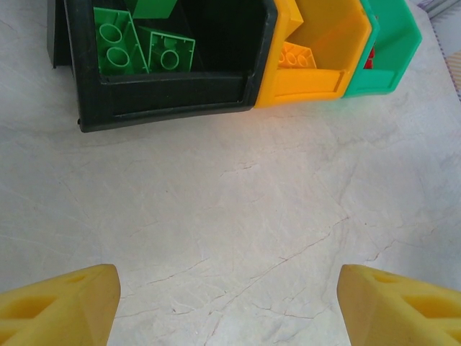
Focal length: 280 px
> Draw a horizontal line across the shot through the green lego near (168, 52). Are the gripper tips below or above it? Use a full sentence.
In the shot, the gripper tips are below the green lego near (168, 52).
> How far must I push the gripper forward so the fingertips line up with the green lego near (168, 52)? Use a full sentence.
Ignoring sideways offset, the green lego near (168, 52) is ahead of the fingertips along the gripper's axis by 139 mm.
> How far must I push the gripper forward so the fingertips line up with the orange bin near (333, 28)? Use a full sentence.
Ignoring sideways offset, the orange bin near (333, 28) is ahead of the fingertips along the gripper's axis by 231 mm.
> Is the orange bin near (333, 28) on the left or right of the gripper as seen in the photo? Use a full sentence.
In the photo, the orange bin near (333, 28) is found to the right of the gripper.
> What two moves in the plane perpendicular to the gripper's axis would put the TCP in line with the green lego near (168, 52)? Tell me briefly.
Move 39 mm to the left and 63 mm up.
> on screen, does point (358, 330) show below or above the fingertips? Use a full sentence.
Point (358, 330) appears below the fingertips in the 2D image.
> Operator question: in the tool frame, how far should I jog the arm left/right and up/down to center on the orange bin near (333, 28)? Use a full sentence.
Move the gripper 101 mm to the right and 80 mm up.
